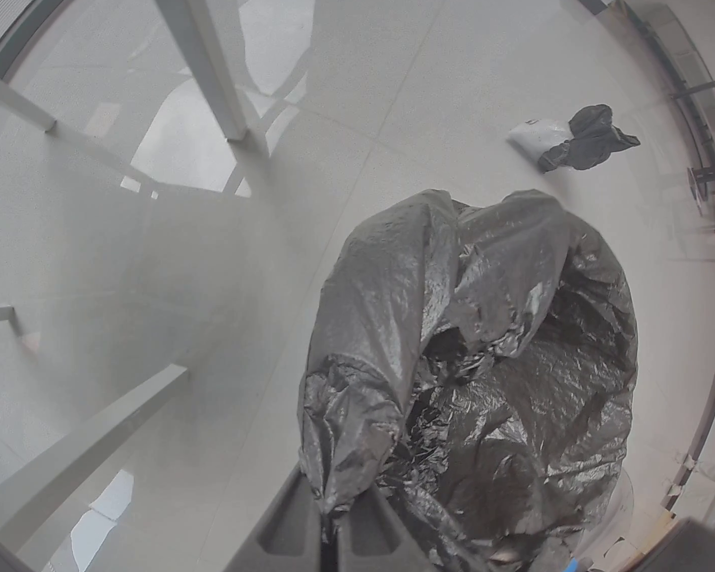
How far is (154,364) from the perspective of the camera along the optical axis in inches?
10.82

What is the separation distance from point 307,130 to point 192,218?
18.9 centimetres

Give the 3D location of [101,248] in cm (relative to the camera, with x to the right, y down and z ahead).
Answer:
(-34.4, -6.3, 25.4)

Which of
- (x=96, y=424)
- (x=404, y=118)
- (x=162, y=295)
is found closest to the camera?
(x=96, y=424)

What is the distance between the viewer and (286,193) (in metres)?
0.315

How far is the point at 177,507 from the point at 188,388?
24.2 cm

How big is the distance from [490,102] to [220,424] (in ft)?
2.206

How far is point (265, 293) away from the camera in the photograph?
0.311 m

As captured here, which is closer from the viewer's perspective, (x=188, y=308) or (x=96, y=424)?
(x=96, y=424)

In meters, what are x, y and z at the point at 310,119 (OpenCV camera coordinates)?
(-0.057, -0.227, 0.321)

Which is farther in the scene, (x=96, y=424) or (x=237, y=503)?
(x=237, y=503)

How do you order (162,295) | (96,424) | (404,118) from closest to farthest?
(96,424) < (162,295) < (404,118)

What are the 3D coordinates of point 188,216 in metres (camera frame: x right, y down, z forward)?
(-0.209, -0.093, 0.286)

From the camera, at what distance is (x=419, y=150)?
0.357m

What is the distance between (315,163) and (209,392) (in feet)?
1.097

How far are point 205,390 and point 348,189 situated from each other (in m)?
0.327

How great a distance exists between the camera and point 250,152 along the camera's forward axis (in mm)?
304

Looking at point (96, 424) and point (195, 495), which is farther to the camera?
point (195, 495)

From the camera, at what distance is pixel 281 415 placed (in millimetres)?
316

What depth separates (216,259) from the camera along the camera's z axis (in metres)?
0.296

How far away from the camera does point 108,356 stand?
256 mm

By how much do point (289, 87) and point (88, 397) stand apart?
548 millimetres

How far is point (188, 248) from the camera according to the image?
0.940ft
